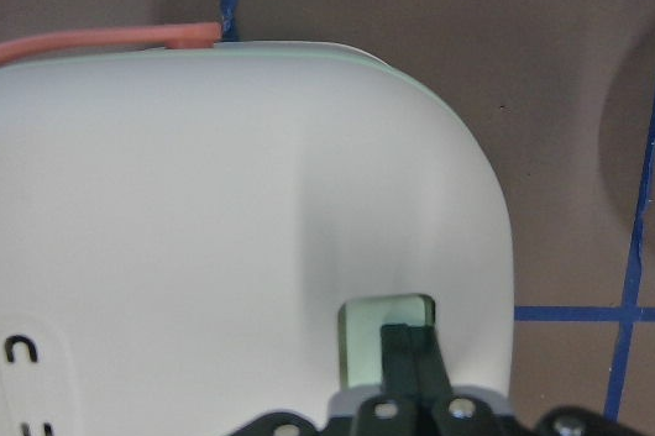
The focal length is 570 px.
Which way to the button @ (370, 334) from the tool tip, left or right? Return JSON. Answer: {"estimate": "left"}
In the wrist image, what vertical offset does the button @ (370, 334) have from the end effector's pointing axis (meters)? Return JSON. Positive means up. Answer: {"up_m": 0.004}
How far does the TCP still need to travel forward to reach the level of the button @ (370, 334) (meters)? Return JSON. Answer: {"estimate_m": 0.011}
